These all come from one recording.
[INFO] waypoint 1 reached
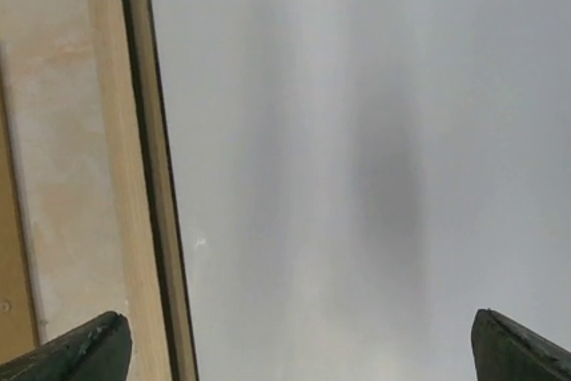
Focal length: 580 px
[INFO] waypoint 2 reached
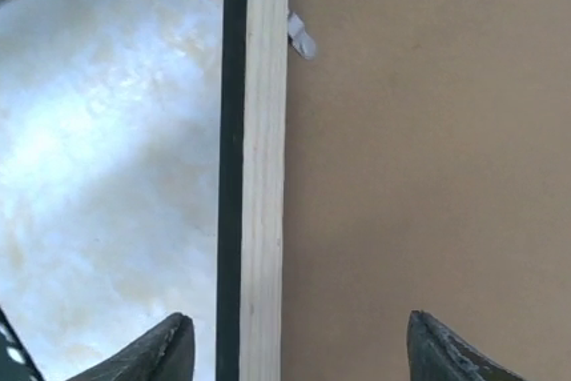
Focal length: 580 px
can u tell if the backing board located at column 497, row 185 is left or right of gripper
right
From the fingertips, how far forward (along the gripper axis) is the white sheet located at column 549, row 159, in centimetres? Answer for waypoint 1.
8.9 centimetres
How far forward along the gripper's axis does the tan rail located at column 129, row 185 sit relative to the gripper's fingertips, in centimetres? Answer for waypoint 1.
8.8 centimetres
